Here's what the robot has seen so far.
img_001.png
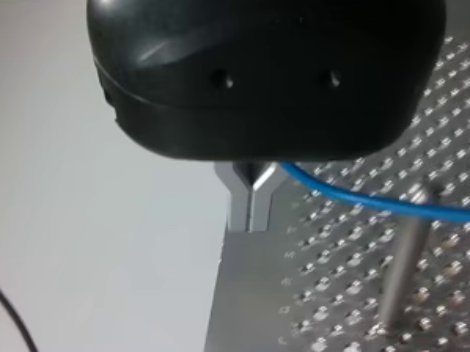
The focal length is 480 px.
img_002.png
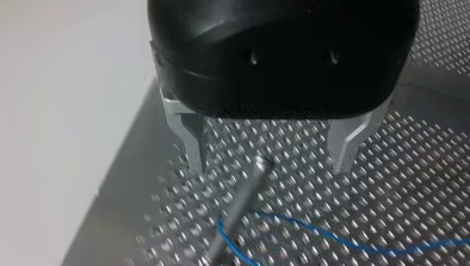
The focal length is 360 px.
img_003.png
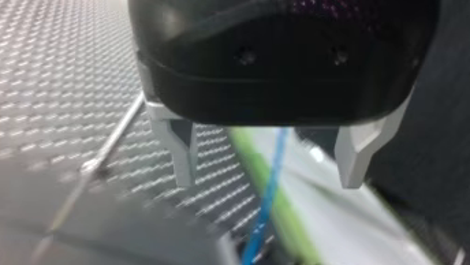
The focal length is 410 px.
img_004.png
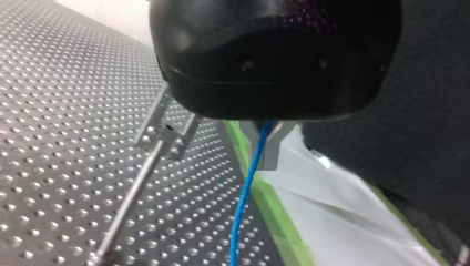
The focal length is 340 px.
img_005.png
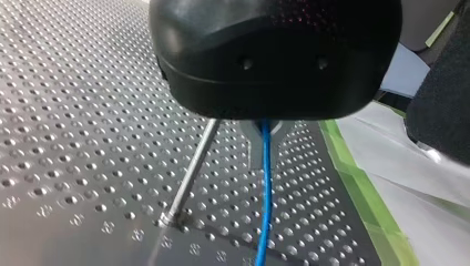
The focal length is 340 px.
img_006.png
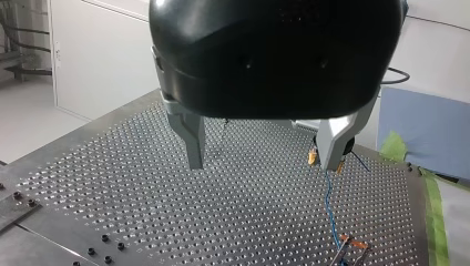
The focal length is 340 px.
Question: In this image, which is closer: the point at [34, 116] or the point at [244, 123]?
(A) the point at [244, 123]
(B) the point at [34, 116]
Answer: (A)

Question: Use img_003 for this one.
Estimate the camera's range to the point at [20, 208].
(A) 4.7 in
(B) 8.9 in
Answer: (B)

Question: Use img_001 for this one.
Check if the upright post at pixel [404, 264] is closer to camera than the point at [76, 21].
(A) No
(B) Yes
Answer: (B)

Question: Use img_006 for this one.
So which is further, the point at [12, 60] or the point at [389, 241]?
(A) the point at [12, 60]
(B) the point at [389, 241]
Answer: (A)

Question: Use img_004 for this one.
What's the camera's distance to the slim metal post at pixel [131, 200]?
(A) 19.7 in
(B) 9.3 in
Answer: (B)

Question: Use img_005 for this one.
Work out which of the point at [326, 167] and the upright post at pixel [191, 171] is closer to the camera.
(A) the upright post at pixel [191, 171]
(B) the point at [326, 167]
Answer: (A)

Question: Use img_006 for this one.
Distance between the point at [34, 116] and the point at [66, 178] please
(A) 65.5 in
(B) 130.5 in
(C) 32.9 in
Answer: (A)

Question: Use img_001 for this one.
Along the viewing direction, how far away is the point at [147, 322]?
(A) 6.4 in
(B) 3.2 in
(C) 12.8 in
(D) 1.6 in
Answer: (C)

